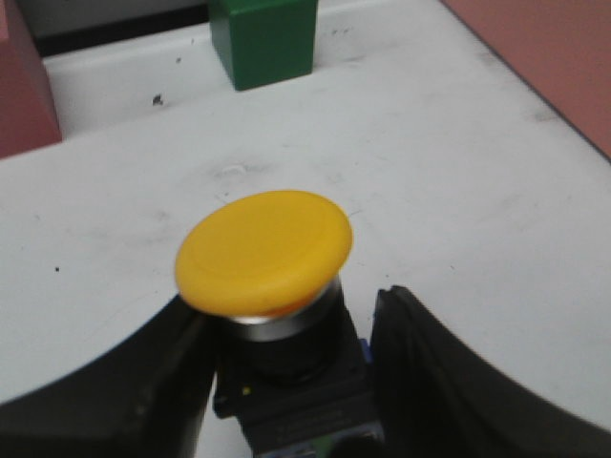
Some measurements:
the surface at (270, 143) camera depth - 9.9 inches.
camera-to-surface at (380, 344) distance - 4.4 inches.
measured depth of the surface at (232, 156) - 9.7 inches.
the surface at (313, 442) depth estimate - 4.4 inches.
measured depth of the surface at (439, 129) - 10.4 inches.
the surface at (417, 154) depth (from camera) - 9.9 inches.
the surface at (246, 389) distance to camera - 4.2 inches.
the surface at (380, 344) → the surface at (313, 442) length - 1.1 inches.
